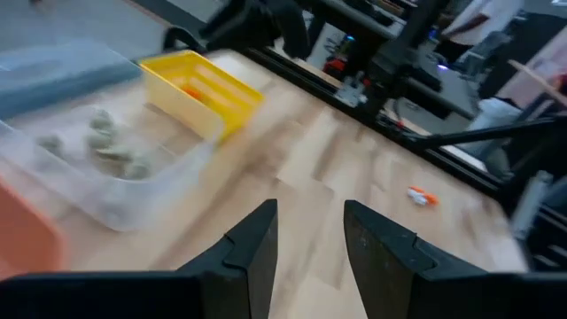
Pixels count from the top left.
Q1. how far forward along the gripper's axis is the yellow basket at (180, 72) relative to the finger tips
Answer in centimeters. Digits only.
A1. 38.8

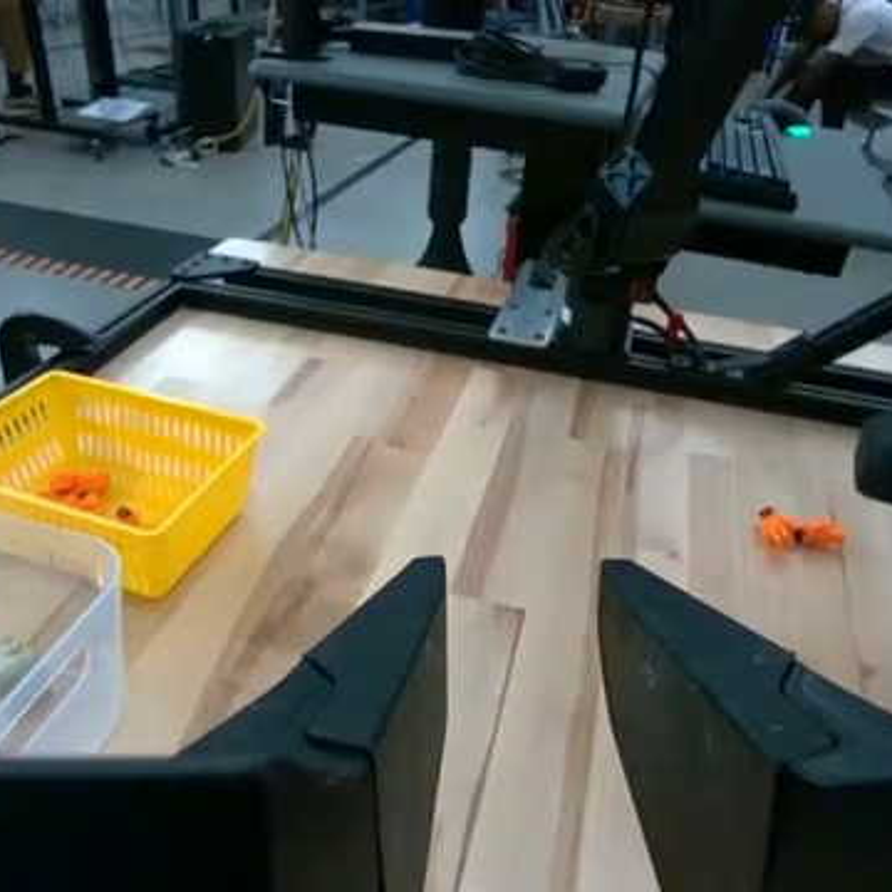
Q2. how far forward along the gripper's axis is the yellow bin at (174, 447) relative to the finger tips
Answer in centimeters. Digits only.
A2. 36.0

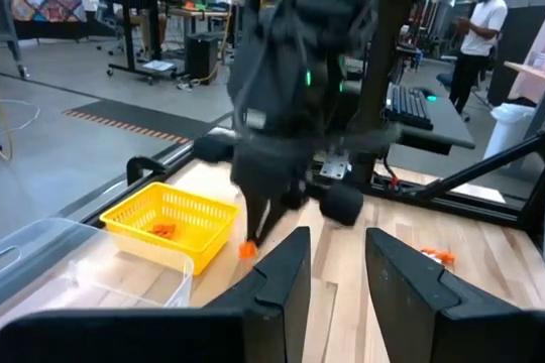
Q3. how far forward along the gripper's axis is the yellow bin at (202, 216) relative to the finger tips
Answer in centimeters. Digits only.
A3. 36.2

